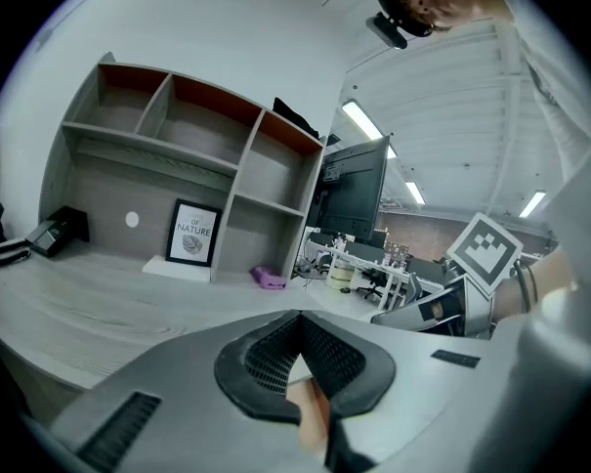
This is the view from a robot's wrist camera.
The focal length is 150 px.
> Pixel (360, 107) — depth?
125.6 centimetres
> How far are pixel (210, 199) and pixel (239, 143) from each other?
23.2 centimetres
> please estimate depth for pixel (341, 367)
6.2 centimetres
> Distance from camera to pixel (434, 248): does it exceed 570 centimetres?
No
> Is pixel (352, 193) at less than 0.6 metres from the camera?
No
